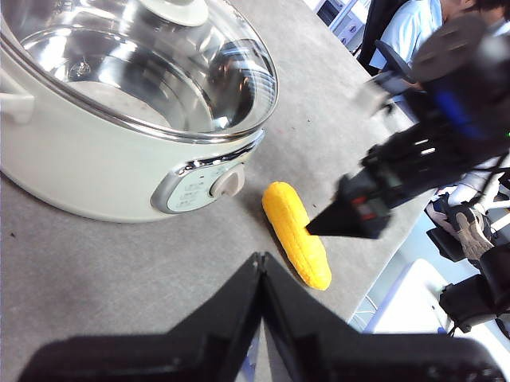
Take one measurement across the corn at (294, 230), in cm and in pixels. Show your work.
True span: about 13.8 cm
Opposite edges: (271, 183), (324, 289)
Span in the image = sqrt((324 - 271)^2 + (289 - 183)^2) = 119 px
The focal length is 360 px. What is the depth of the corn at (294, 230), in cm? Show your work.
Depth = focal length * true span / span in the image = 360 * 13.8 / 119 = 41.7 cm
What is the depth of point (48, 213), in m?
0.312
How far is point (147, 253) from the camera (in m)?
0.339
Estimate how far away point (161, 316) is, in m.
0.314
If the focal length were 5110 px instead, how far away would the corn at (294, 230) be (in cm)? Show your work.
Depth = focal length * true span / span in the image = 5110 * 13.8 / 119 = 592.6 cm
